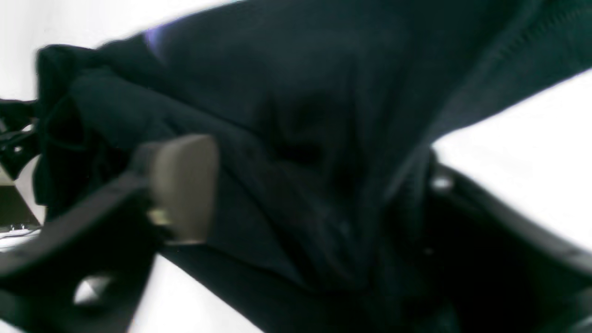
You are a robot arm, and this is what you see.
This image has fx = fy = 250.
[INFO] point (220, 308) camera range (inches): 7
